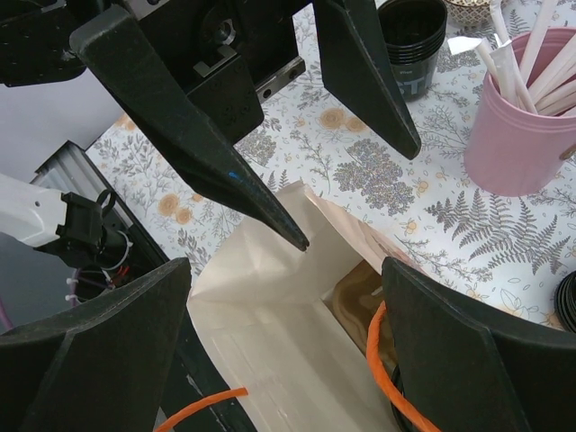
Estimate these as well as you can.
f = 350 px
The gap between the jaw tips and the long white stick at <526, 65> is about thirty-five centimetres.
